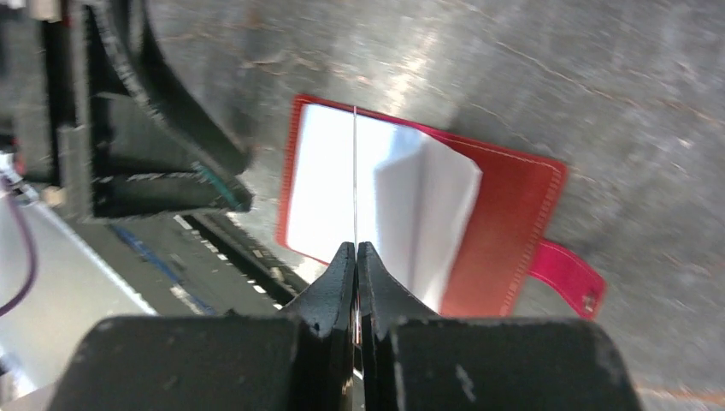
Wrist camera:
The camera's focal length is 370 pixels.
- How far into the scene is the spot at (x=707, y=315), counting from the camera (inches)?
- 6.6 in
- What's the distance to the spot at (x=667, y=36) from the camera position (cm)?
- 14.8 cm
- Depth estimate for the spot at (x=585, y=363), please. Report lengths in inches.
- 1.2 in
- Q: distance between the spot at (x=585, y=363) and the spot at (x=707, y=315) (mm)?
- 199 mm
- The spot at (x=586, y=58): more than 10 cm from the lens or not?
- yes
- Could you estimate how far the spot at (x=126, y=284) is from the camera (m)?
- 0.367 m
